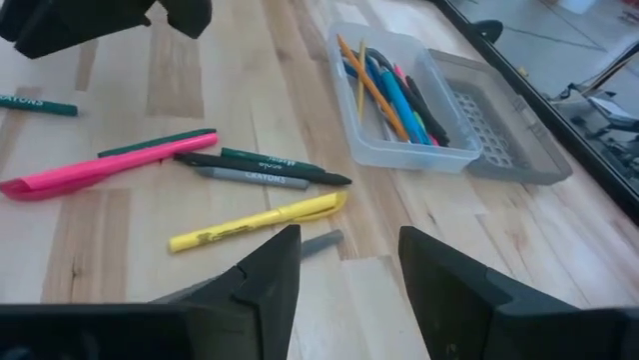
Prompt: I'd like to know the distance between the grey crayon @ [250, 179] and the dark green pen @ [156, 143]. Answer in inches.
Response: They're about 3 inches apart.

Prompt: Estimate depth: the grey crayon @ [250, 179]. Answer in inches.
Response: I'd estimate 10 inches.

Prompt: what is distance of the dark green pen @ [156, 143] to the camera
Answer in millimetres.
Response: The depth is 247 millimetres.

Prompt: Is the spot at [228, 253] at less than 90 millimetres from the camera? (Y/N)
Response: N

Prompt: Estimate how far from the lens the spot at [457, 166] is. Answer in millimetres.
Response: The camera is 317 millimetres from the spot at [457, 166].

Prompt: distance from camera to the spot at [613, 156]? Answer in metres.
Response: 2.40 metres or so.

